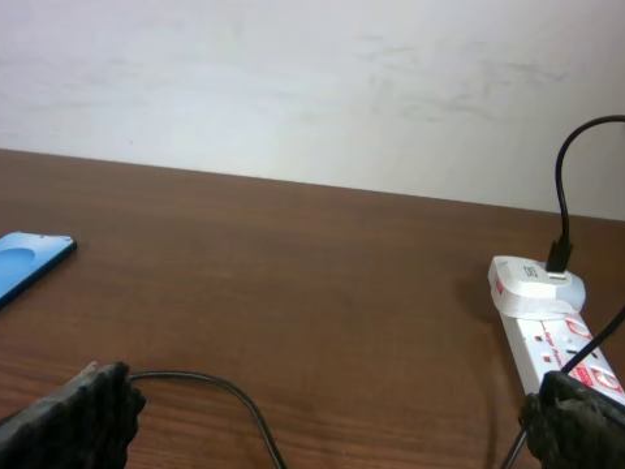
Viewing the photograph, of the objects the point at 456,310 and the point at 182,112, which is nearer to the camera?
the point at 456,310

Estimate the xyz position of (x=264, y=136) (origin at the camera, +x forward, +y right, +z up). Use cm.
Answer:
(61.3, -6.7, 14.1)

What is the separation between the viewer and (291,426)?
10.99 inches

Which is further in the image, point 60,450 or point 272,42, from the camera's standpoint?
point 272,42

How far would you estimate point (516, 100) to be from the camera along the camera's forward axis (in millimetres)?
540

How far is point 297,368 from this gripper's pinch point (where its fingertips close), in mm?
239

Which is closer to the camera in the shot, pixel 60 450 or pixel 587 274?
pixel 60 450

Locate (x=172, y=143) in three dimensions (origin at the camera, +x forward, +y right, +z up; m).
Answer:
(0.639, -0.206, 0.135)

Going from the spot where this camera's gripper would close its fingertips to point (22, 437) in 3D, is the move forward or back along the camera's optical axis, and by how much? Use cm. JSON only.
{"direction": "back", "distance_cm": 3.0}

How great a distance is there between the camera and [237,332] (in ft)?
1.163

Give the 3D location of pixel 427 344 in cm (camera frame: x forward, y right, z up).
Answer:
(35.2, 9.8, -9.3)

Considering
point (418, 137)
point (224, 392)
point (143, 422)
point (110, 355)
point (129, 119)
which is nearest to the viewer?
point (143, 422)

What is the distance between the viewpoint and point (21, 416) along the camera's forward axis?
69mm

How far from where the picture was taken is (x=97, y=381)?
8.3 cm

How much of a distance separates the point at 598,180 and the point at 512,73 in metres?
0.203

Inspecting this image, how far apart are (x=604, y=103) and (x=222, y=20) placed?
1.669ft

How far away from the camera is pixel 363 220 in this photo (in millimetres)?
544

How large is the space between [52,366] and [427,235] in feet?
1.313

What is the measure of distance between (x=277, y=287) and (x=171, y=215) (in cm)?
19.3

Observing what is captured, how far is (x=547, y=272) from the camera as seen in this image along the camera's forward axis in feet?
1.137

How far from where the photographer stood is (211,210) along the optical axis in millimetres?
545

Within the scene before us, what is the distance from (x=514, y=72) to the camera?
0.524m

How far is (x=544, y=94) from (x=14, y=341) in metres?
0.624

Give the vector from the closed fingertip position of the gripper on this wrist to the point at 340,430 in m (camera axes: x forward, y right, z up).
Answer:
(0.184, 0.013, -0.095)

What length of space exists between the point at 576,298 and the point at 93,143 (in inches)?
26.18

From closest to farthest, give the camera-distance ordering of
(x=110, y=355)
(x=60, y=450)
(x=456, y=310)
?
(x=60, y=450)
(x=110, y=355)
(x=456, y=310)

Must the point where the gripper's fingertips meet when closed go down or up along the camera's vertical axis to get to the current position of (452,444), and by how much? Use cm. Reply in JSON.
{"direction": "down", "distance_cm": 10.4}
